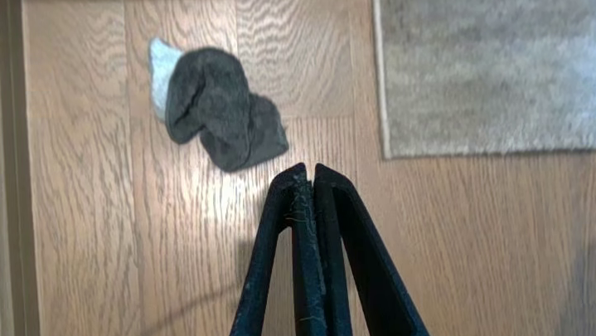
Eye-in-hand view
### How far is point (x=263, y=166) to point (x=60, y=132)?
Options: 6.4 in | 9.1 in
9.1 in

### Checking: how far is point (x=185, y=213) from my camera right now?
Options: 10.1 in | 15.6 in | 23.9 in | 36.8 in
23.9 in

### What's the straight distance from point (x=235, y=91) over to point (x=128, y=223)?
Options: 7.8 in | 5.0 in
7.8 in

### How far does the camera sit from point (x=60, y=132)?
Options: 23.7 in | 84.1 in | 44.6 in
23.7 in

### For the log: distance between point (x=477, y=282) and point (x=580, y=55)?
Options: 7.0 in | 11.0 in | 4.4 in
11.0 in

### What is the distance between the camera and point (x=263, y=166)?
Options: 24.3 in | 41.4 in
24.3 in

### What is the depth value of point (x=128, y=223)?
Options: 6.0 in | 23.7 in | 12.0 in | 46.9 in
23.7 in

